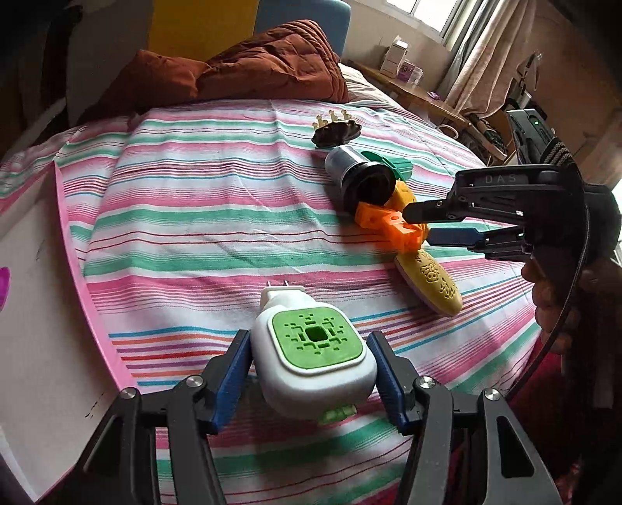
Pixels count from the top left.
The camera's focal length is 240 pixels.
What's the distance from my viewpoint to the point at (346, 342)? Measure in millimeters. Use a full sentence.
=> The point at (346, 342) appears at a camera distance of 94 mm.
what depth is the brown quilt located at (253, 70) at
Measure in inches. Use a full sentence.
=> The distance between the lens and the brown quilt located at (253, 70) is 10.9 in.
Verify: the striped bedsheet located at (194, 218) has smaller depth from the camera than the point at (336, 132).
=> yes
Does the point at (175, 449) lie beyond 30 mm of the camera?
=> yes
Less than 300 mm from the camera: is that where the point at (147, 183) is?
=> yes
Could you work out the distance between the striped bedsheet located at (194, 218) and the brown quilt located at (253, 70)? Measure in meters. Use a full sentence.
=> A string stretched from the striped bedsheet located at (194, 218) to the brown quilt located at (253, 70) would measure 0.302 m.
